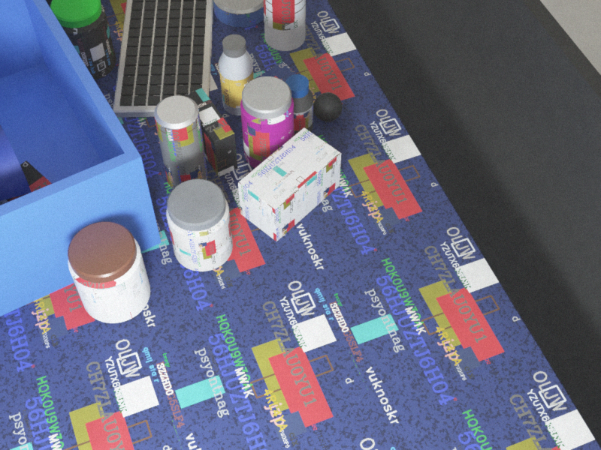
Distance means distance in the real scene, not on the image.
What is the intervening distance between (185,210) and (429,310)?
310mm

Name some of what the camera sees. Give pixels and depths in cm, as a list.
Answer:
- jar [109,271]: 96.7 cm

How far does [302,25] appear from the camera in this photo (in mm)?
1284

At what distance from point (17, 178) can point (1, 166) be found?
22 millimetres

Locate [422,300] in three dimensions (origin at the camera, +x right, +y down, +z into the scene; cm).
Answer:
(14.6, 9.0, 106.7)

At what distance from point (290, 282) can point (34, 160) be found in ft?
1.272

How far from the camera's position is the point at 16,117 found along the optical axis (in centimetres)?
122.8

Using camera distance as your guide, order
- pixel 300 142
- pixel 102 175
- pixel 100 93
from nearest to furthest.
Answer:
pixel 102 175, pixel 100 93, pixel 300 142

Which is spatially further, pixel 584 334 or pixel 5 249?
pixel 584 334

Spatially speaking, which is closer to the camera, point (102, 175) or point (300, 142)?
point (102, 175)

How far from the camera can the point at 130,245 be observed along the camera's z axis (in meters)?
0.987

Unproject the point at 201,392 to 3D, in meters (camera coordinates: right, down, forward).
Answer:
(-0.110, 0.188, 1.000)

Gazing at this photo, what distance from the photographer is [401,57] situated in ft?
4.909

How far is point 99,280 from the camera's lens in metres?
0.971

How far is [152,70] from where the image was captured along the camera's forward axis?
1.259 meters

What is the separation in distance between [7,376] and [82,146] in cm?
33.7

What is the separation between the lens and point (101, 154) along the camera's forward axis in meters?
1.161

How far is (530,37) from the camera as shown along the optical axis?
1.085 metres
